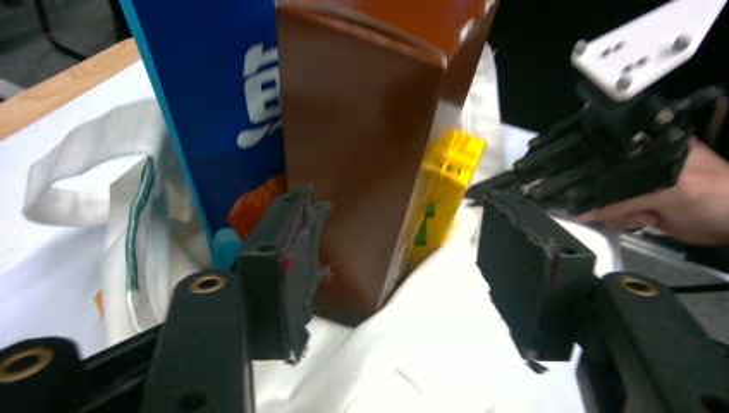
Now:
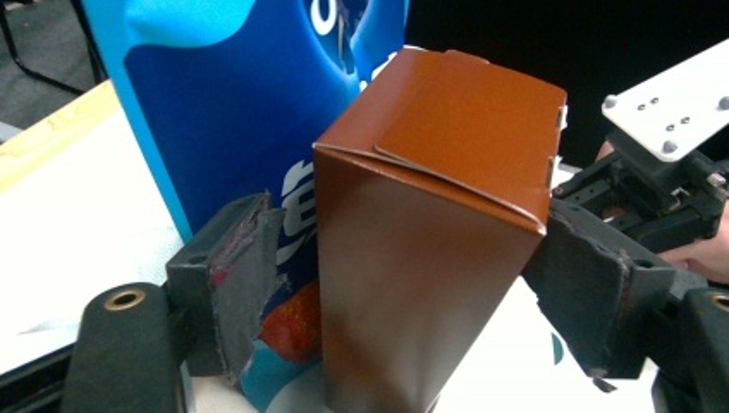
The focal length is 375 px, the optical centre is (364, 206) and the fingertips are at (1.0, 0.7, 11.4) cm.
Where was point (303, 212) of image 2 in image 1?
[266, 101]
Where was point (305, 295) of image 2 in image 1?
[272, 189]
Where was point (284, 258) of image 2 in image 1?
[249, 144]
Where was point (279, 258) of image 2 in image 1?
[244, 143]
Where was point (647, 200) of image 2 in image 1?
[612, 147]
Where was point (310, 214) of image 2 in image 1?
[273, 103]
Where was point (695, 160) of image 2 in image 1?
[651, 100]
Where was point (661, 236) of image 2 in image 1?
[622, 181]
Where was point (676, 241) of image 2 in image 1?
[638, 187]
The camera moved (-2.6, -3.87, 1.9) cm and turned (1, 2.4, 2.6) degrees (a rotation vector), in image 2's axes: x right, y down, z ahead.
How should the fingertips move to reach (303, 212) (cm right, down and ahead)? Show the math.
Same point in image 1: (266, 101)
Lens distortion: small
Without the rotation = (266, 101) rotated by (-1, -2.4, -2.6) degrees = (245, 112)
Parallax in y = 112 - 212 = -100 px
Pixels from centre = 112 - 206 = -94 px
Depth = (focal length × move down - pixels from centre × move ahead) / parallax = (375 × (-3.87) - (-94) × 1.9) / (-100) = (-1451.25 - (-178.6)) / (-100) = -1272.65 / (-100) = 12.7 cm
Right of the camera = (x - centre x) × depth / focal length = (303 - 364) × 12.7 / 375 = -2.1 cm
Down from the camera = (y - centre y) × depth / focal length = (212 - 206) × 12.7 / 375 = 0.2 cm
Offset = (right, down, depth) - fingertips = (-2.1, 0.2, 12.7) - (1.0, 0.7, 11.4) = (-3.1, -0.5, 1.3) cm
Would the fingertips close on that exact spot? maybe
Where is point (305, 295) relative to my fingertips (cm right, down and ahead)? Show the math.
Same point in image 1: (272, 189)
Lens distortion: small
Without the rotation = (272, 189) rotated by (-1, -2.4, -2.6) degrees = (255, 200)
Parallax in y = 200 - 295 = -95 px
Pixels from centre = 200 - 206 = -6 px
Depth = (focal length × move down - pixels from centre × move ahead) / parallax = (375 × (-3.87) - (-6) × 1.9) / (-95) = (-1451.25 - (-11.4)) / (-95) = -1439.85 / (-95) = 15.2 cm
Right of the camera = (x - centre x) × depth / focal length = (305 - 364) × 15.2 / 375 = -2.4 cm
Down from the camera = (y - centre y) × depth / focal length = (295 - 206) × 15.2 / 375 = 3.6 cm
Offset = (right, down, depth) - fingertips = (-2.4, 3.6, 15.2) - (1.0, 0.7, 11.4) = (-3.4, 2.9, 3.8) cm
Would the fingertips close on that exact spot? no
